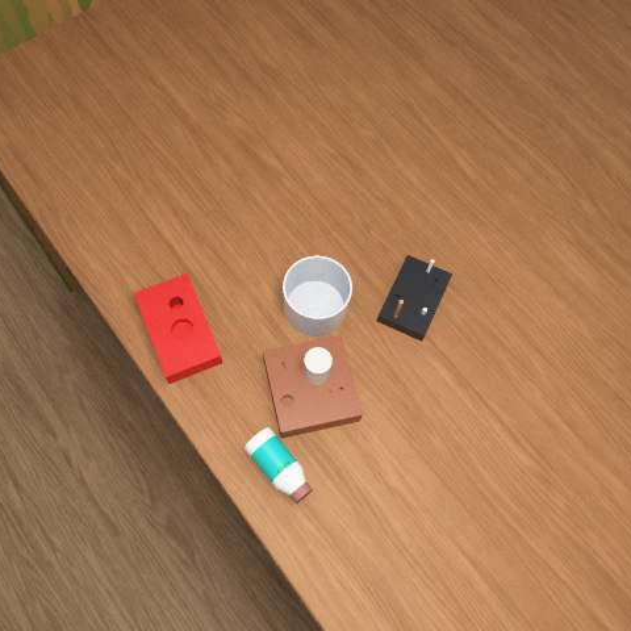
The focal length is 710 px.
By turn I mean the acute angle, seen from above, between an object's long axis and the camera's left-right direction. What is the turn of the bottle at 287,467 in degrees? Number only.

50

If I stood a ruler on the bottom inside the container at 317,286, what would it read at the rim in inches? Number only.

2.9

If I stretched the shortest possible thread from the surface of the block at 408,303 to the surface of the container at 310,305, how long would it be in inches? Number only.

1.9

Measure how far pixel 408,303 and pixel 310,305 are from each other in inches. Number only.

5.9

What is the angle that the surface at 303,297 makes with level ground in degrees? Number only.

0

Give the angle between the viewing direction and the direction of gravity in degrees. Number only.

23

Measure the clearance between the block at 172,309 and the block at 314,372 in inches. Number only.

2.4

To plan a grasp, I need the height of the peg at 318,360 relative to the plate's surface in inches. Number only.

2.1

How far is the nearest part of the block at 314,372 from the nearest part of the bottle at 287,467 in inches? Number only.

0.2

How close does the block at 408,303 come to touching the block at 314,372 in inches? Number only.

2.7

